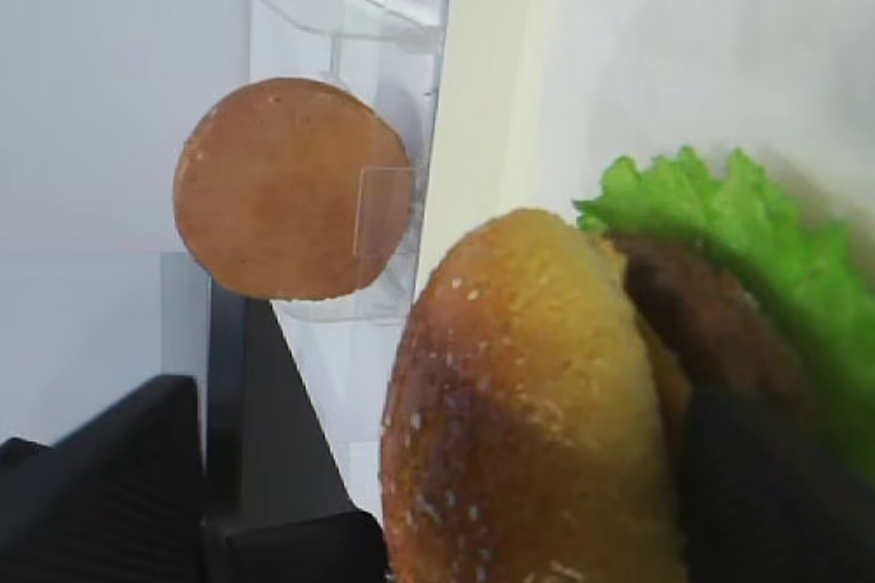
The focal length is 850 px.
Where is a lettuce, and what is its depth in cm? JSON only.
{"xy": [861, 360], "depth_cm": 12.9}
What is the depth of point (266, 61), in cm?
67.7
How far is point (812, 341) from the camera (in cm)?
13.6
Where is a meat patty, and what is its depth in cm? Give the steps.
Location: (725, 344)
Edges: (677, 357), (753, 298)
Size in the image = sqrt((753 - 677)^2 + (357 - 298)^2) = 96 px
Real size ≈ 1.6 cm
Depth = focal length * real size / size in the image = 850 * 1.6 / 96 = 14.2 cm
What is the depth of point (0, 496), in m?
0.08
